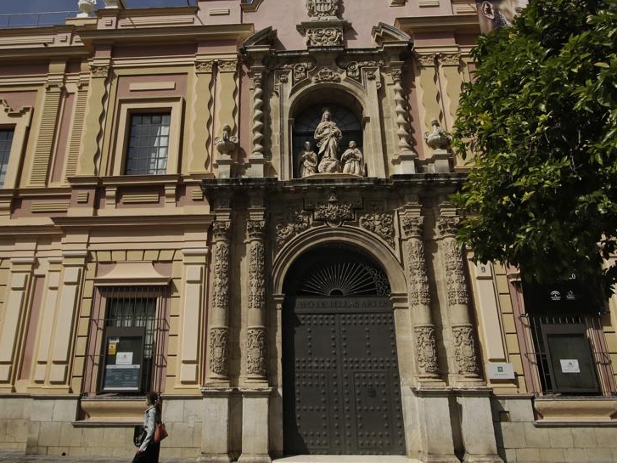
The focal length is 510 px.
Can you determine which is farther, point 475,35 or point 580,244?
point 475,35

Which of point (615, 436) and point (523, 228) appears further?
point (615, 436)

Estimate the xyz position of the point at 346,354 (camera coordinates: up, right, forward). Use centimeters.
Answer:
(-264, 78, 1118)

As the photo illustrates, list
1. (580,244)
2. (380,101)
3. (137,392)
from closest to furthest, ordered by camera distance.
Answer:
1. (580,244)
2. (137,392)
3. (380,101)

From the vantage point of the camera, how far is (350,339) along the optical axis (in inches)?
444

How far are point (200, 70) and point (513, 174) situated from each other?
8959 mm

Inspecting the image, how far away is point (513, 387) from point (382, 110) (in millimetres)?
7024

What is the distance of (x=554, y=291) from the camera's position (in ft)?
38.0

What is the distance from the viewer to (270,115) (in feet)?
42.5

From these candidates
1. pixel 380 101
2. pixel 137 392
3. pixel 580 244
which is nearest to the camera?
pixel 580 244

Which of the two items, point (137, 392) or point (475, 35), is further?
point (475, 35)

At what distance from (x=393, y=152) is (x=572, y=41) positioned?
6.25m

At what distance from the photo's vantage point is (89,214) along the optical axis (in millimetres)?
11592

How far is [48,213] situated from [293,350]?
6895 millimetres

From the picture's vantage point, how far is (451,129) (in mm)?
12707

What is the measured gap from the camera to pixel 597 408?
35.7 feet

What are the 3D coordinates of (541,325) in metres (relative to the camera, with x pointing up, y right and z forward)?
(-1.99, 4.91, 11.45)

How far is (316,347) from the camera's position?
11.2 metres

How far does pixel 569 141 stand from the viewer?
6.88m

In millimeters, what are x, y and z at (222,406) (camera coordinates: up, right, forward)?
(-3442, -1722, 10052)

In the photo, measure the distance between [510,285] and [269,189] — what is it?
18.8 ft

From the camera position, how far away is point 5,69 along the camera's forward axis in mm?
13678

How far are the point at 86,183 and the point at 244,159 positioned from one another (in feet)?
12.9
